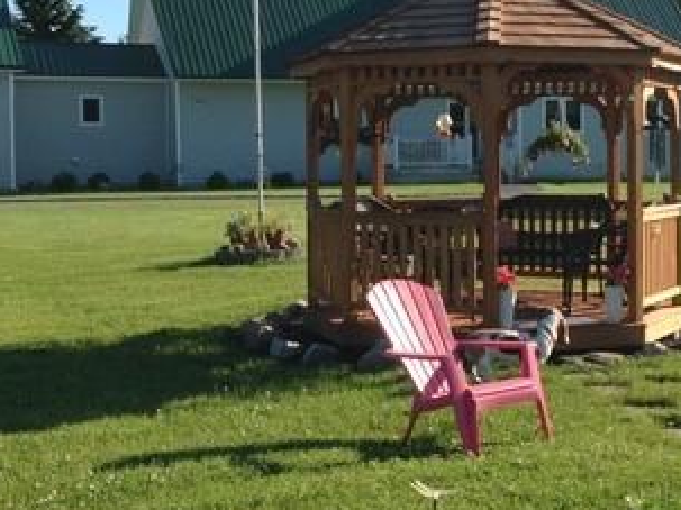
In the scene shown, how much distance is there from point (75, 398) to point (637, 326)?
4332 mm

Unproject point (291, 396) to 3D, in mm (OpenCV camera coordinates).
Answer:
(-322, 942, 8696)

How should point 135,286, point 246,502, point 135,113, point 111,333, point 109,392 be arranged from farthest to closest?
1. point 135,113
2. point 135,286
3. point 111,333
4. point 109,392
5. point 246,502

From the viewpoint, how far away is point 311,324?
10.9 metres

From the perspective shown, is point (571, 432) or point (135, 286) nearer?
point (571, 432)

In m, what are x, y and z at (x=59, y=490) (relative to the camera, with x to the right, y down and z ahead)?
(-1.34, 1.13, 6.42)

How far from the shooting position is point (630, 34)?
10.2 m

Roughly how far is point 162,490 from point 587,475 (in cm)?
207

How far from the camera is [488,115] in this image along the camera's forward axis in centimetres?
969

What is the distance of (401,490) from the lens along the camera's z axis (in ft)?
20.1

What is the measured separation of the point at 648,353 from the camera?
1000 cm

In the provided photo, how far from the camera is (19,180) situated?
3759 centimetres

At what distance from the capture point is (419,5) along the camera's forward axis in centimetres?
1056

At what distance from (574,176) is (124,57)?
1422 centimetres

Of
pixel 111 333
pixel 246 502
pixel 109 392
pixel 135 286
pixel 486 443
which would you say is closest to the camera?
pixel 246 502

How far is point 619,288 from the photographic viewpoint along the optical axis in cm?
1030

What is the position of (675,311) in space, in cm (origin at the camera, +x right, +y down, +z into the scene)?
(288, 49, 1089)

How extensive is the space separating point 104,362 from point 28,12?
5044 cm

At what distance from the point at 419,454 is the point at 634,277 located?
3862 mm

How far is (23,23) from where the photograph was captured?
5798cm

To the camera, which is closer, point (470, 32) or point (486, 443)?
point (486, 443)

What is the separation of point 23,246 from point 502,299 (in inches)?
455
